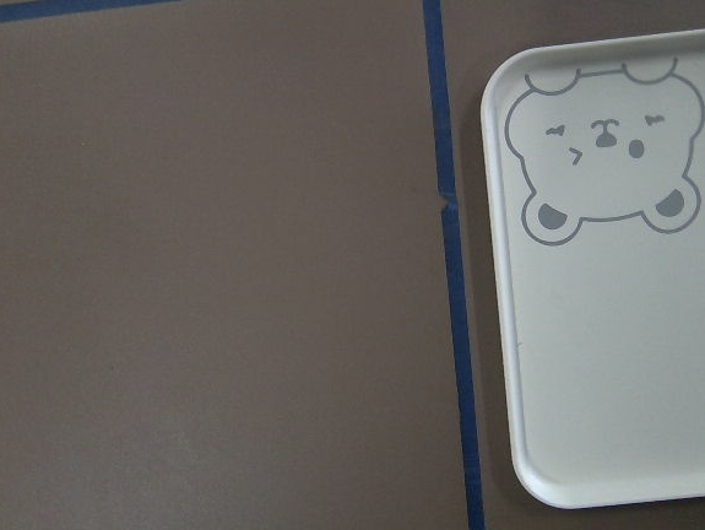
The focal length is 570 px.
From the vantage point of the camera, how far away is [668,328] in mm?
328

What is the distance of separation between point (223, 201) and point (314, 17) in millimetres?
119

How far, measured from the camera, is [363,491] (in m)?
0.35

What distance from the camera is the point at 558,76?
1.047 ft

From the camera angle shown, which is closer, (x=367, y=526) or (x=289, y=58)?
(x=289, y=58)

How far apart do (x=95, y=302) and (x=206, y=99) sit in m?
0.14

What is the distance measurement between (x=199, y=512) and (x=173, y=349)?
104 mm

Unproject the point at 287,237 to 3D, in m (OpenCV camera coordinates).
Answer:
(-0.039, -0.016, 0.340)

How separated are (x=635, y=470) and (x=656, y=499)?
0.02 meters

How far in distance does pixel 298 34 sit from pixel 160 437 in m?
0.26

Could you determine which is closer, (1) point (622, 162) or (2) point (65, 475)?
(1) point (622, 162)

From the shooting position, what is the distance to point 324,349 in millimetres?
345

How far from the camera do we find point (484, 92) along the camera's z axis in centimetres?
31.3

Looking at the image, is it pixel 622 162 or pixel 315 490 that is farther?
pixel 315 490

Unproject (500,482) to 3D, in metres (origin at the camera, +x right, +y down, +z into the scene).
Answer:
(0.090, 0.132, 0.345)

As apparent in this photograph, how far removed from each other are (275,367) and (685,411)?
0.24 meters

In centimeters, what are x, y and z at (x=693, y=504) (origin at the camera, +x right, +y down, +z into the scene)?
(20.6, 14.5, 33.9)

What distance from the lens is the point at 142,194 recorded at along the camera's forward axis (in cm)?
34.3

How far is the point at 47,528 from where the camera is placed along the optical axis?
367mm

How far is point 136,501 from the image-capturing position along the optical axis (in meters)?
0.36

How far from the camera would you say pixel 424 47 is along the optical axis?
1.064 feet
